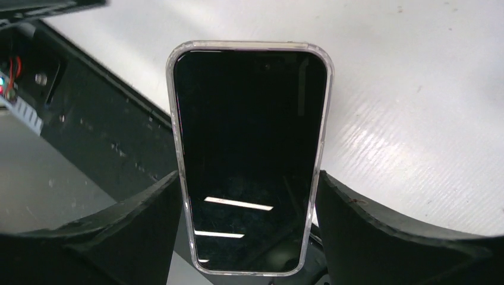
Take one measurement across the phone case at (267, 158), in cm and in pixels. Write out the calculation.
Real size ~ 7.9 cm
Edge pixels: (177, 157), (321, 159)
Apparent size = sqrt((321 - 177)**2 + (159 - 157)**2) = 144 px
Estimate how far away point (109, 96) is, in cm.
32.5
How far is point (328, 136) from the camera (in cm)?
26.5
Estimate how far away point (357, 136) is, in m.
0.258
